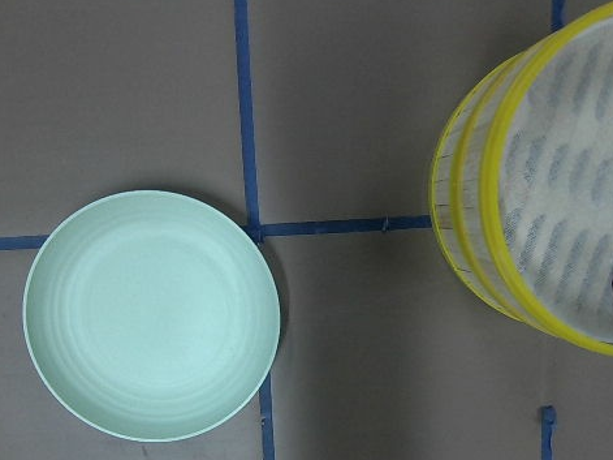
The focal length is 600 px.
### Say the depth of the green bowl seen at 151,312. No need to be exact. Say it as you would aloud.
four hundred ninety-five millimetres

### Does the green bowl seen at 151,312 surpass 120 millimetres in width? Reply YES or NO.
YES

